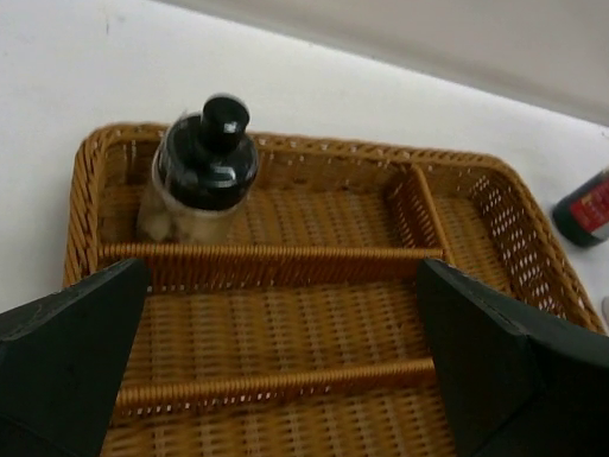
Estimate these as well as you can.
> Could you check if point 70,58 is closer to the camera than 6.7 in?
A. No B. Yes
A
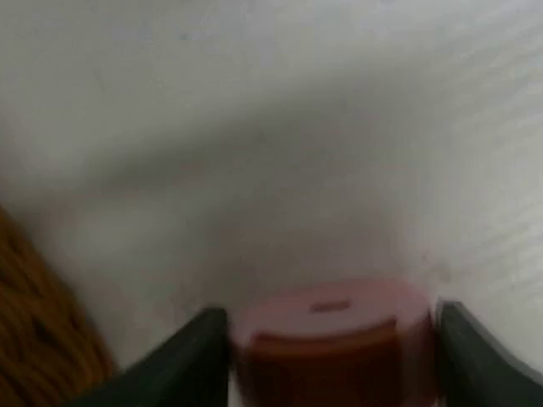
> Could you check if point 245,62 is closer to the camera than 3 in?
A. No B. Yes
A
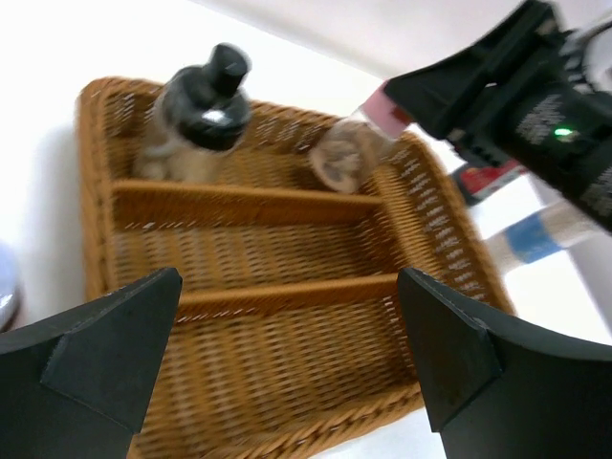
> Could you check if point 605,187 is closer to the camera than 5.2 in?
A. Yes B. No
B
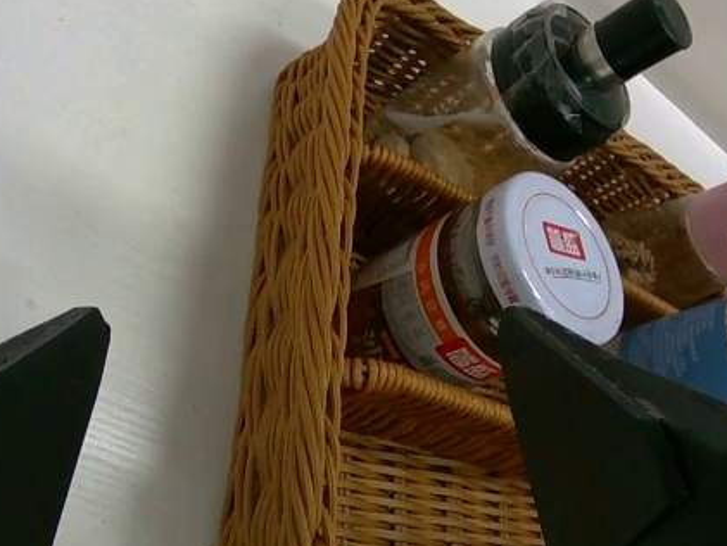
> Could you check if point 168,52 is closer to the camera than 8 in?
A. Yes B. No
B
